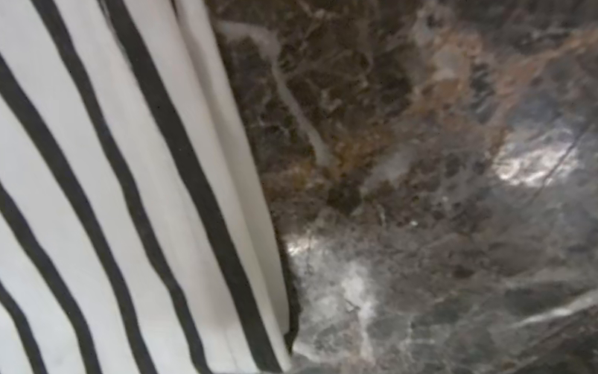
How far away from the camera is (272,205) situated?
11.9 cm

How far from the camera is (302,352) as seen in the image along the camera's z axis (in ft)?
0.439

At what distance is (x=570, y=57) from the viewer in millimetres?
101

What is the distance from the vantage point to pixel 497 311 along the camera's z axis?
0.402 feet

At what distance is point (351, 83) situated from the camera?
0.350 ft

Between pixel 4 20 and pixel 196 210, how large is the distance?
60 mm

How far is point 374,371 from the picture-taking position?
0.134 meters

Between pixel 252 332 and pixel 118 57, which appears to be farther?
pixel 252 332

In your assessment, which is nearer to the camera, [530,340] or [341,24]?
[341,24]

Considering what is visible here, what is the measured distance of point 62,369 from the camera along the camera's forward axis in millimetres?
147

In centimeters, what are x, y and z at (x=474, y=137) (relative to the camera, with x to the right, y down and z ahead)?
(3.6, -1.0, 10.8)

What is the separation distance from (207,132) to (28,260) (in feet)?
0.212

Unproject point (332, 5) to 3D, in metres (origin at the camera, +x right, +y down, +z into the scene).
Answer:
(0.006, -0.034, 0.102)

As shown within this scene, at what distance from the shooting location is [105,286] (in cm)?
13.3

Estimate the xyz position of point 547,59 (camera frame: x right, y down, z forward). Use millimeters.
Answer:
(48, -23, 101)

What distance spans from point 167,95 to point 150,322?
60mm

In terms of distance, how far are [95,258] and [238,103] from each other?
5.7 cm

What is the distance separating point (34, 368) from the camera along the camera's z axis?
148 mm

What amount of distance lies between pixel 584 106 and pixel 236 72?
7.1 cm

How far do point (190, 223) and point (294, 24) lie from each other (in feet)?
0.169
